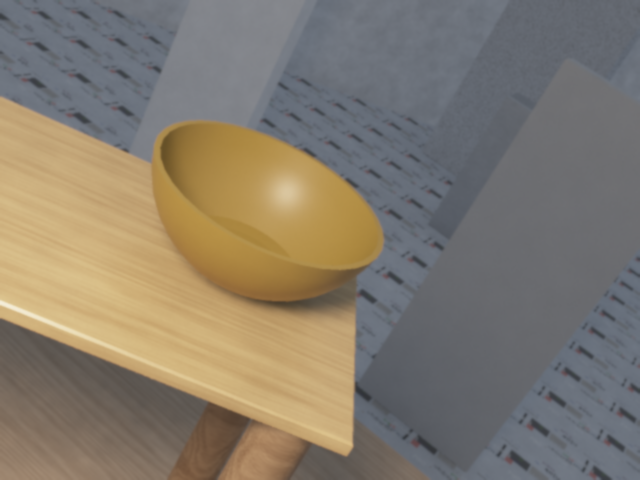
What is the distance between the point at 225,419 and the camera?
0.532 m

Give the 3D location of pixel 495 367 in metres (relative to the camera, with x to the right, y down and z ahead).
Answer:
(0.371, 0.269, 1.829)

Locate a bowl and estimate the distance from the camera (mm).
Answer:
(260, 211), 471 mm

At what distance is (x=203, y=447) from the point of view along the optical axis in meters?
0.546

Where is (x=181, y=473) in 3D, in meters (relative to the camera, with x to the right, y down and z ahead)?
(-0.090, 0.151, 0.561)

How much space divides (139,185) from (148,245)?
0.177 ft

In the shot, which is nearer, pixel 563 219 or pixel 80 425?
pixel 80 425

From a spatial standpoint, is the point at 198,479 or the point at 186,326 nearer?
the point at 186,326

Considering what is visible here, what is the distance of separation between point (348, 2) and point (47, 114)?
150.0cm

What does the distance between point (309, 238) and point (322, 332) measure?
6.2 cm

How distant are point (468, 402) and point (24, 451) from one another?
1393mm

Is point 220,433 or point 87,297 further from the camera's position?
point 220,433

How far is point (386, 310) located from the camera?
2353 millimetres

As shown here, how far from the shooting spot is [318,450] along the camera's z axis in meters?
0.746

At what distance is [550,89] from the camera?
164.1 centimetres

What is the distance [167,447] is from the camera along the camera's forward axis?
670 millimetres

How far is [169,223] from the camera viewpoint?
38.8 cm

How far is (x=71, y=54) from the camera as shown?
2.776 metres
